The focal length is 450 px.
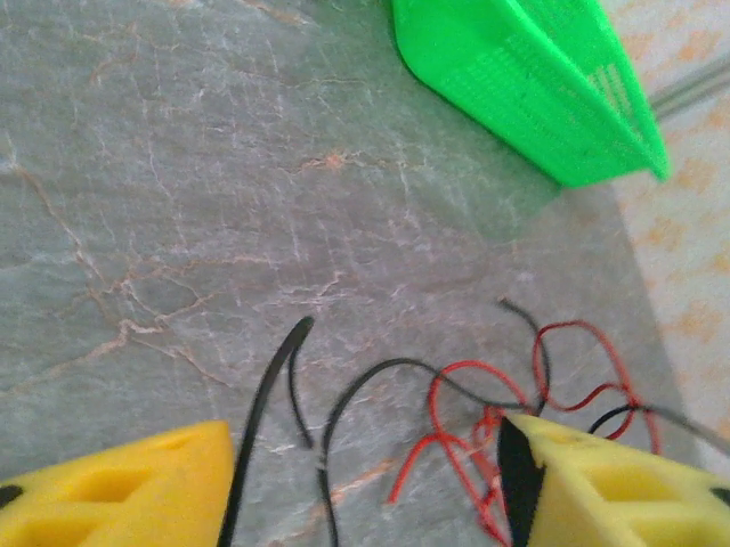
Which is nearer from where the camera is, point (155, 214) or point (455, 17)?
point (155, 214)

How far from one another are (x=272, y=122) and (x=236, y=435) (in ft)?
0.52

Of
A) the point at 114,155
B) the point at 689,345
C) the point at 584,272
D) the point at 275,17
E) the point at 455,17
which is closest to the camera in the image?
the point at 114,155

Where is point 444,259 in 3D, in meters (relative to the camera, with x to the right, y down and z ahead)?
(0.058, -0.010, 0.306)

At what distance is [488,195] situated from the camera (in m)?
0.39

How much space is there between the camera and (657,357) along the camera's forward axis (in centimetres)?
55.3

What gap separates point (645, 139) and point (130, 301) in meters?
0.56

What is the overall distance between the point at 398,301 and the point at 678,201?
634mm

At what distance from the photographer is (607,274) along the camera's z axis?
528 mm

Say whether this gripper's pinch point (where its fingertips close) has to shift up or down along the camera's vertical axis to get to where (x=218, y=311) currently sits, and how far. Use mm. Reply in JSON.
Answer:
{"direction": "up", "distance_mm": 20}

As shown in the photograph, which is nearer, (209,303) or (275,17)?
(209,303)

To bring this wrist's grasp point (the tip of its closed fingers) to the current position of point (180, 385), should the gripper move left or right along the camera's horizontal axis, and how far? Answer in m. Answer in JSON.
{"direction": "left", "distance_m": 0.066}

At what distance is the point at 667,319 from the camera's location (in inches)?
25.62

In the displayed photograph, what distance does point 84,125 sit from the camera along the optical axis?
17.1 centimetres

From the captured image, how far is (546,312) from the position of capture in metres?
0.38

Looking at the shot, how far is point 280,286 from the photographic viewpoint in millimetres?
207

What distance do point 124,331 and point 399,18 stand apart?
31.7 centimetres

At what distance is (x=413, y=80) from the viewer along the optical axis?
1.193 ft

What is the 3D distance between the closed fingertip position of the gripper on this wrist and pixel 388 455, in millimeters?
134

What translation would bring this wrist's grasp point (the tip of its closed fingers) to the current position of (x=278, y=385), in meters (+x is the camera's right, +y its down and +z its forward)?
(-0.035, 0.012, 0.096)

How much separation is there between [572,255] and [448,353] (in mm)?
268

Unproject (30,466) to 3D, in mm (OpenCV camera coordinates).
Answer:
(-95, 55, 128)

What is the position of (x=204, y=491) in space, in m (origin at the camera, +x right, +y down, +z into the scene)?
(-0.028, 0.039, 0.080)

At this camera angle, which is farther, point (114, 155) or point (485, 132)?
point (485, 132)

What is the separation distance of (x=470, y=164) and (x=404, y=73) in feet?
0.30

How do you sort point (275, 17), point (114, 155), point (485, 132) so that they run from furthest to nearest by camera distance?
point (485, 132) > point (275, 17) > point (114, 155)

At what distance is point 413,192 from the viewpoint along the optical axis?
308mm
